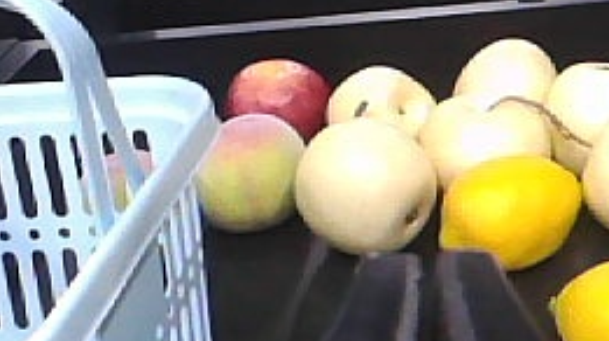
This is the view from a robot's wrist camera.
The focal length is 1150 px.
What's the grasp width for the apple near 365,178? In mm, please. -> 84
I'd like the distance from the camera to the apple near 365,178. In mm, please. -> 667
